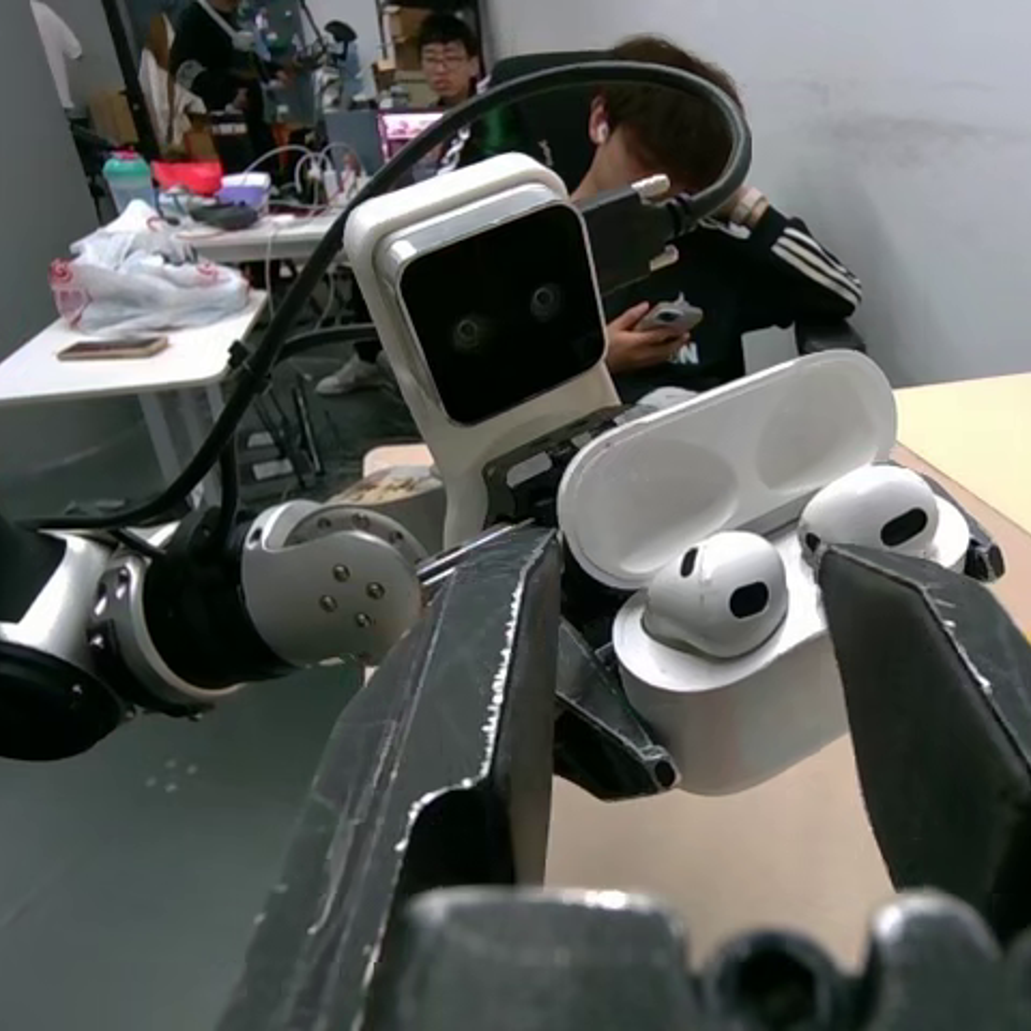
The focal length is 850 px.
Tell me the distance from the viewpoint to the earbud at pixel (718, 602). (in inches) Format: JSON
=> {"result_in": 4.5}
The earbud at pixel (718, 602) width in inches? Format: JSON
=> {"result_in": 0.7}
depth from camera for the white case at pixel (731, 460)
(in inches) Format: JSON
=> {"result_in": 4.9}
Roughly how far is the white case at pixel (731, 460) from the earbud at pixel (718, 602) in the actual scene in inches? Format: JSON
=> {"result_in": 0.9}
